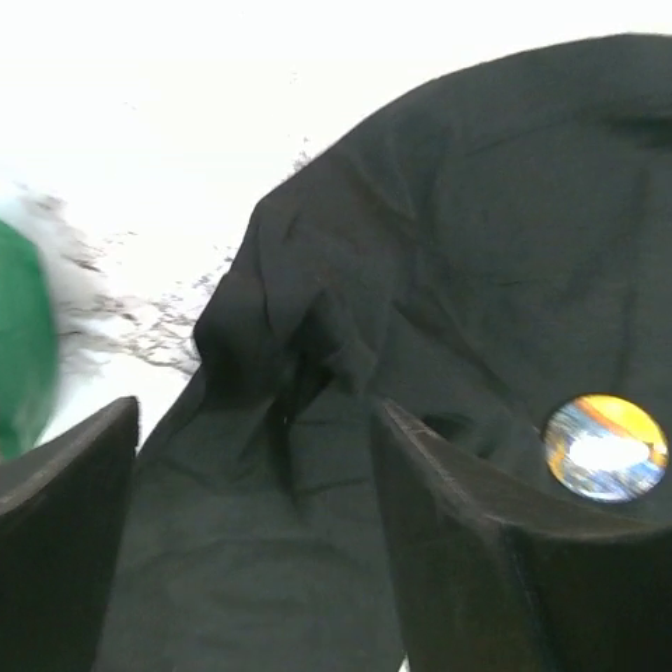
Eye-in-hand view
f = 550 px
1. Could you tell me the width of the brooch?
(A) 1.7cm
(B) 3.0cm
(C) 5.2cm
(C)
